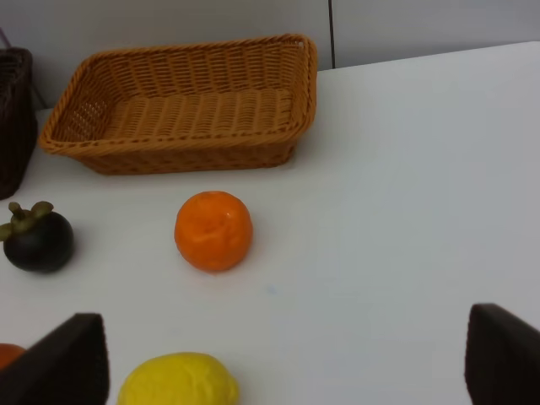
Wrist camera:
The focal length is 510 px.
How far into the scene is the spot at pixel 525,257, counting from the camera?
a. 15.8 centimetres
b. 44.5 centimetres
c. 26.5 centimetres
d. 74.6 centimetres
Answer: b.
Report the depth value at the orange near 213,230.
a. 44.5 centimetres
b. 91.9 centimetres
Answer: a.
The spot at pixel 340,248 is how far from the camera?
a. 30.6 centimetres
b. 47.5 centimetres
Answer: b.
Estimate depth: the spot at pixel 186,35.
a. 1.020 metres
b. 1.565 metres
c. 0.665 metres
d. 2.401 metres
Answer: c.
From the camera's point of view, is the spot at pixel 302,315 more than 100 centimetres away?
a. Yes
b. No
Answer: b.
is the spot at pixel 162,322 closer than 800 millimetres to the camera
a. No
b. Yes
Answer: b.
